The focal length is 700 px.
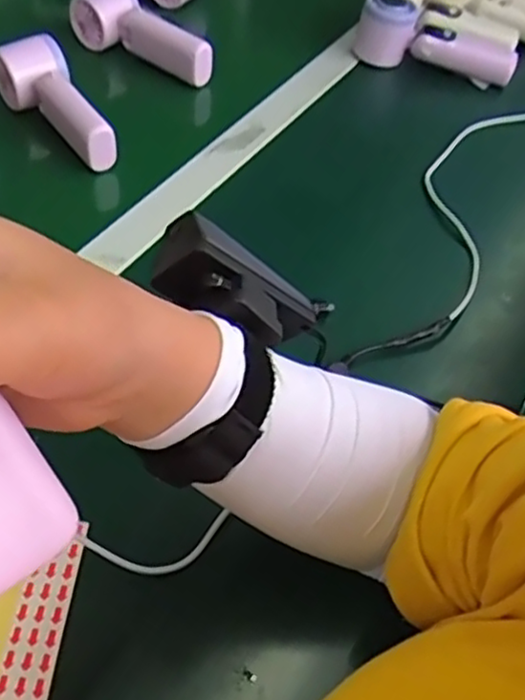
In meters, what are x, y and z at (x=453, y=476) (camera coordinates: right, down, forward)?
(0.081, 0.054, 0.297)

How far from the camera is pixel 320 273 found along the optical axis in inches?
23.50

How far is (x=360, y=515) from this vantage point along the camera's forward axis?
1.028ft

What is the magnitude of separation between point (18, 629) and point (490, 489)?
0.24m

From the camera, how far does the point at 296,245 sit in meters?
0.59

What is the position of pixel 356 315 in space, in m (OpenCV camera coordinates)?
(0.080, -0.029, 0.606)

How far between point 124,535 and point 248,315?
0.512 ft

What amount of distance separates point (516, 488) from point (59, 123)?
0.52 meters

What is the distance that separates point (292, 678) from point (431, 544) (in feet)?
0.56

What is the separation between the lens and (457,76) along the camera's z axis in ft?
2.52

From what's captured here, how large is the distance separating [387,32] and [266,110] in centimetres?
17.7

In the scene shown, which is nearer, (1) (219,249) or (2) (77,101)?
(1) (219,249)

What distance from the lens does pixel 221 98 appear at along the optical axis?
1657 millimetres

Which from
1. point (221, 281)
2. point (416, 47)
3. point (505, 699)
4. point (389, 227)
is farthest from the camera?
point (416, 47)

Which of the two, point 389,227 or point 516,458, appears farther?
point 389,227

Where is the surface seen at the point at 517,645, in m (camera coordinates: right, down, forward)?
(0.087, 0.101, 0.235)

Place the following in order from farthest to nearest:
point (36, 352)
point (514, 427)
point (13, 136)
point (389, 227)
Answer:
point (13, 136) > point (389, 227) > point (514, 427) > point (36, 352)

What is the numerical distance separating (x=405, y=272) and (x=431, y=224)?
54 mm

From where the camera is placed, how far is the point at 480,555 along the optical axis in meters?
0.27

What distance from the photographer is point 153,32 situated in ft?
2.38

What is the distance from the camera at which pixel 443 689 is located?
0.779 ft

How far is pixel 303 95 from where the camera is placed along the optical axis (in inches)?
28.61

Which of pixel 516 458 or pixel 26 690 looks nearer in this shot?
pixel 516 458
